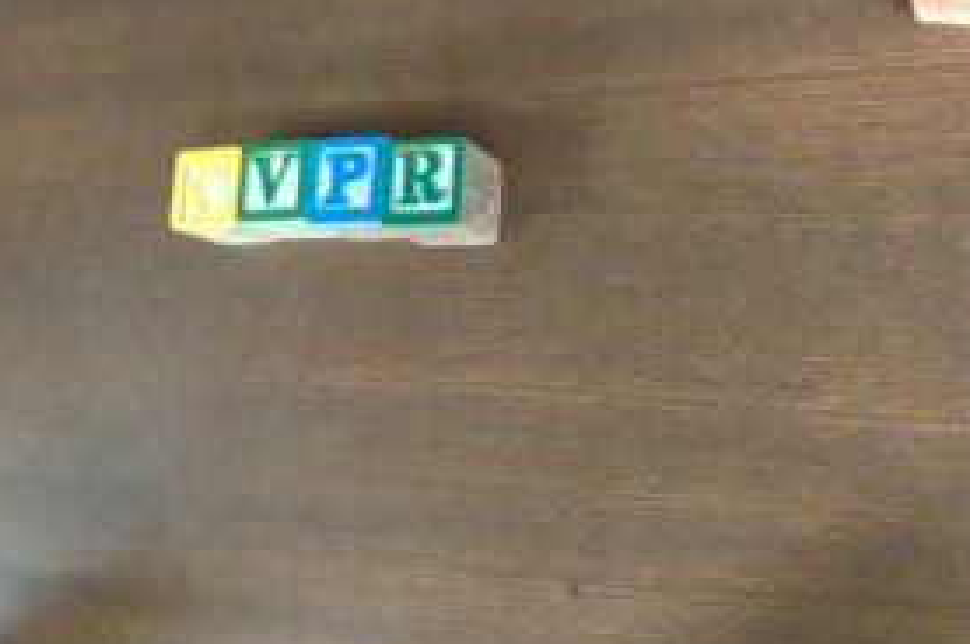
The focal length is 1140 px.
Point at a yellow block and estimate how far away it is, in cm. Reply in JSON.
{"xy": [204, 187], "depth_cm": 42.1}
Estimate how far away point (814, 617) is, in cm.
32.8
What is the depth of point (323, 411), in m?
0.415
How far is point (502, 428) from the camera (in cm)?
38.2
